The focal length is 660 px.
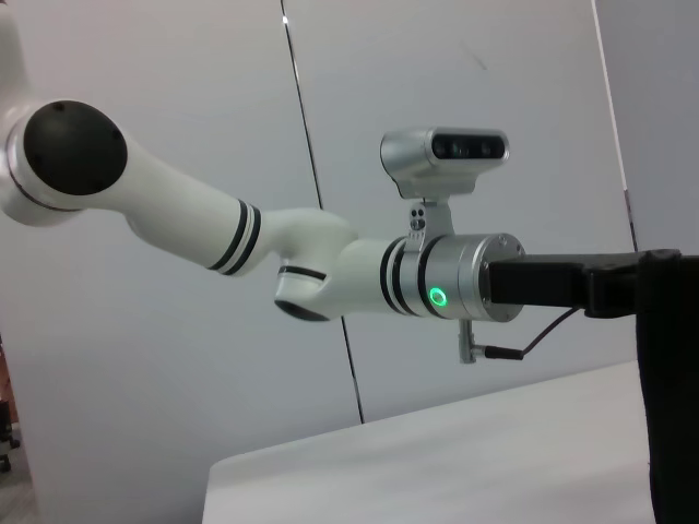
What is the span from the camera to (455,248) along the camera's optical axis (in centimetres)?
43.5

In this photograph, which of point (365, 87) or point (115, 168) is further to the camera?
point (365, 87)

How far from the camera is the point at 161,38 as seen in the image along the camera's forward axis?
79.0cm

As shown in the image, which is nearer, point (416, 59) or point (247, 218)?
point (247, 218)

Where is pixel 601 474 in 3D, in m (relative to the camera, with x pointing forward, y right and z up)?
(0.559, 0.204, -0.177)

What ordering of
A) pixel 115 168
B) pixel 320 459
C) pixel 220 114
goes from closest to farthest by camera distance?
pixel 115 168 < pixel 320 459 < pixel 220 114

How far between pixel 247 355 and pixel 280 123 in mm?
285

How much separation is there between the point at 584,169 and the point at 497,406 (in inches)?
12.97

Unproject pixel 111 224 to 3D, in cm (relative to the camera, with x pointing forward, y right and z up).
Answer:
(77.1, -28.4, 4.5)

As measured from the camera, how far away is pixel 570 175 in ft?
2.84

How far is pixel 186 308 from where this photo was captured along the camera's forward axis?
2.568ft

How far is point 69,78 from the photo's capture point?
2.541 feet

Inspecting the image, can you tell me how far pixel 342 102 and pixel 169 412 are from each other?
42.8 cm

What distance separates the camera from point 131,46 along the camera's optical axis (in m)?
0.79

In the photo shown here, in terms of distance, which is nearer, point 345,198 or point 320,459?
point 320,459

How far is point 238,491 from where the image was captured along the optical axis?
662mm

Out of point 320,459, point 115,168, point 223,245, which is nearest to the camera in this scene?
point 115,168

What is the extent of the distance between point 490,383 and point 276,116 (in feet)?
1.42

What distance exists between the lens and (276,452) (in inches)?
30.22

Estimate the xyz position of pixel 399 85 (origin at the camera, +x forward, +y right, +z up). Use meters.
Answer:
(0.833, 0.053, 0.224)

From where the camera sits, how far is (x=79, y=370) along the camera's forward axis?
2.507ft

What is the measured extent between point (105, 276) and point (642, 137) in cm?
66.7

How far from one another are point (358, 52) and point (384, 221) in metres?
0.21
